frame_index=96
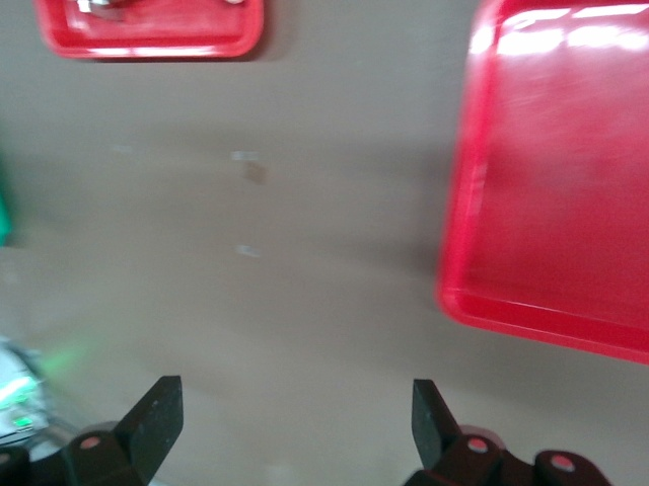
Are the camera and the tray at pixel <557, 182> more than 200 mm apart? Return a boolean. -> true
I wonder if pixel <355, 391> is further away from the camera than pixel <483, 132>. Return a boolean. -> true
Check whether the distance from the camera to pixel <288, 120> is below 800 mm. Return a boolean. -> true
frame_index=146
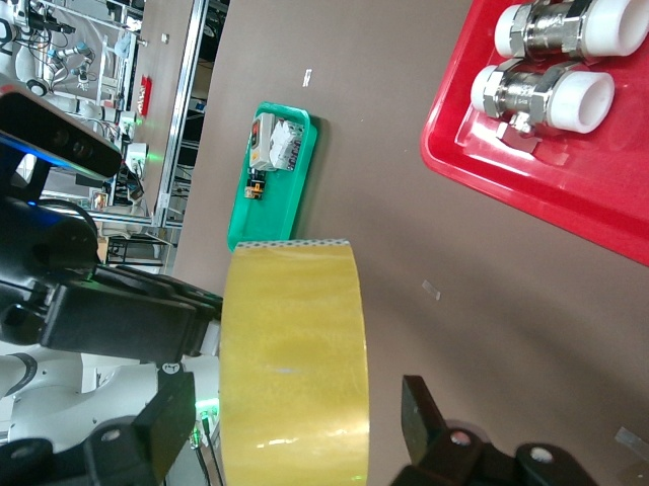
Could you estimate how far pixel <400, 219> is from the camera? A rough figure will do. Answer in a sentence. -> From the look of it, pixel <400, 219> is 477 mm from the camera.
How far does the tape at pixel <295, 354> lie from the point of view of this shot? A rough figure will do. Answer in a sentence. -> The tape at pixel <295, 354> appears at a camera distance of 134 mm.
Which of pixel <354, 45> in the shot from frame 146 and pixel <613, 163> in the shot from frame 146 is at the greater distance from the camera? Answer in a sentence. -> Of the pair pixel <354, 45> in the shot from frame 146 and pixel <613, 163> in the shot from frame 146, the one farther out is pixel <354, 45> in the shot from frame 146.
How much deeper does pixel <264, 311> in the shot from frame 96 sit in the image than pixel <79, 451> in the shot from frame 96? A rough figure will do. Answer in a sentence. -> The front-to-back separation from pixel <79, 451> in the shot from frame 96 back to pixel <264, 311> in the shot from frame 96 is 474 mm.
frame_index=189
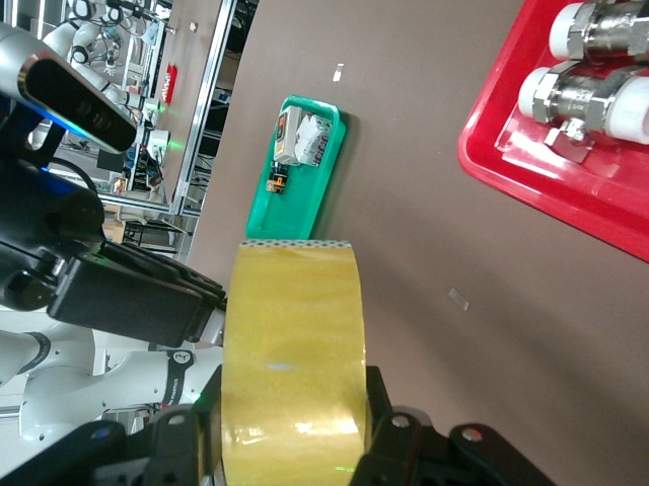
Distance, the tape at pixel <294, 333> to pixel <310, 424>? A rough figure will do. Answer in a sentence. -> The distance separating the tape at pixel <294, 333> and pixel <310, 424> is roughly 30 mm.
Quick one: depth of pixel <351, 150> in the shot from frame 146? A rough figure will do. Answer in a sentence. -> Pixel <351, 150> in the shot from frame 146 appears at a camera distance of 578 mm.
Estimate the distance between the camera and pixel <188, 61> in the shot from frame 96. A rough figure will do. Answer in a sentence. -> The camera's distance to pixel <188, 61> in the shot from frame 96 comes out to 484 mm.
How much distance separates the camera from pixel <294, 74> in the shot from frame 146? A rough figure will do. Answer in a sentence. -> Measured from the camera, pixel <294, 74> in the shot from frame 146 is 767 mm away.
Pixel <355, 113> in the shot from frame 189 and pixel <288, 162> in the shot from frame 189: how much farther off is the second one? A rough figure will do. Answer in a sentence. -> The depth offset of pixel <288, 162> in the shot from frame 189 relative to pixel <355, 113> in the shot from frame 189 is 121 mm.
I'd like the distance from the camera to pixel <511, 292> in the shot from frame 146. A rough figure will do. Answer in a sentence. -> Seen from the camera, pixel <511, 292> in the shot from frame 146 lies at a depth of 346 mm.
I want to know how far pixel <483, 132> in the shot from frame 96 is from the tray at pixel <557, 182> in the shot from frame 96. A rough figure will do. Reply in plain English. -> Straight-line distance, pixel <483, 132> in the shot from frame 96 to the tray at pixel <557, 182> in the shot from frame 96: 86 mm.
